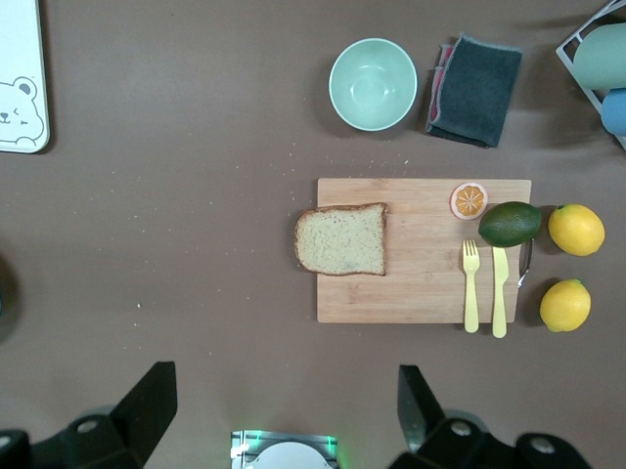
- the bread near x=339, y=238 breadth: 137 mm
- the cutting board near x=423, y=285 to the bread near x=339, y=238 dist: 161 mm
